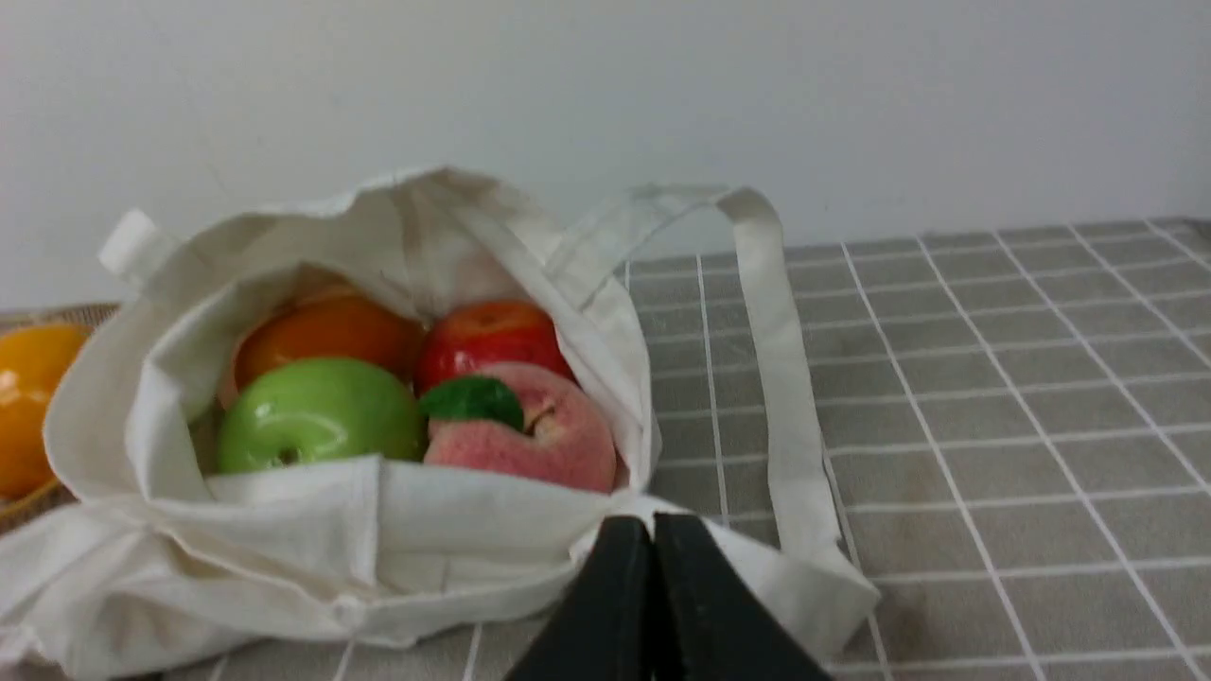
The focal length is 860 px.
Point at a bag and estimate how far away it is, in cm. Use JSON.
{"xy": [367, 550], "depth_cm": 27.5}
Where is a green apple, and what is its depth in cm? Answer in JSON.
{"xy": [325, 410], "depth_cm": 29.8}
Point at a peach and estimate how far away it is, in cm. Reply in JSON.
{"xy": [561, 455], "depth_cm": 30.8}
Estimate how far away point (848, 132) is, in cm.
50.3
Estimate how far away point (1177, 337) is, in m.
0.43
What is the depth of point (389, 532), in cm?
27.8
